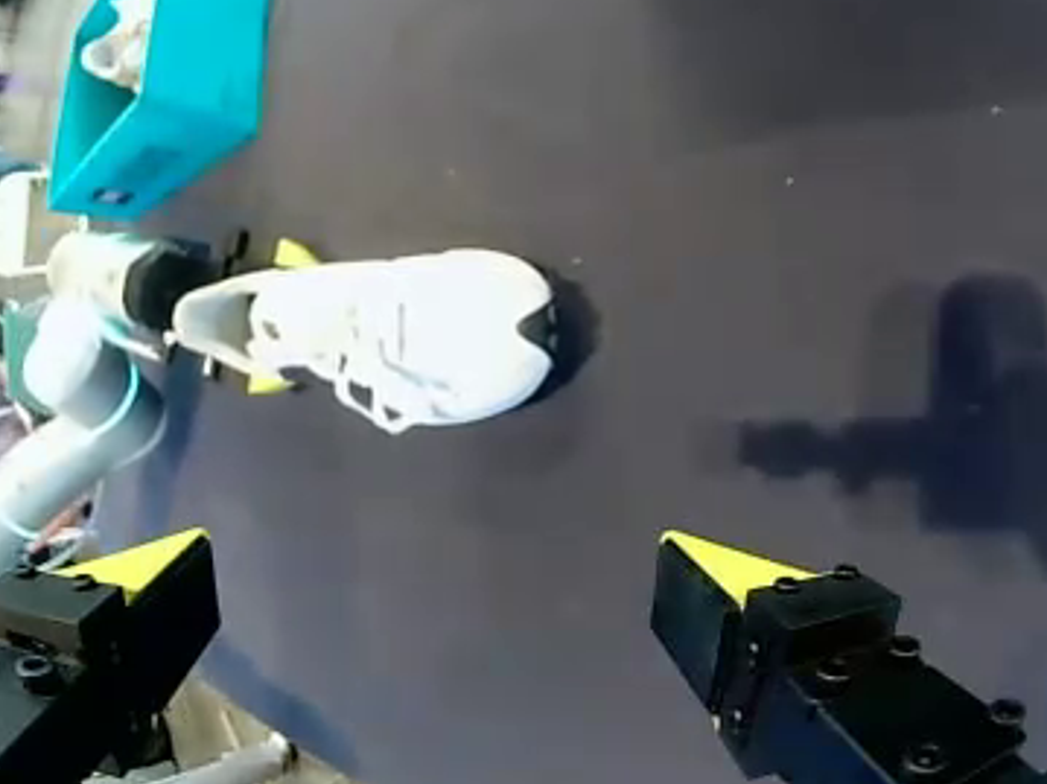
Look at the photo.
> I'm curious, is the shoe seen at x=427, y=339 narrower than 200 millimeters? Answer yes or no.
yes
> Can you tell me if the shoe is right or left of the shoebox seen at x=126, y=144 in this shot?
right
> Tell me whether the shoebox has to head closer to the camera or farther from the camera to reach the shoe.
closer
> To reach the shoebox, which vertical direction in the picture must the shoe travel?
up
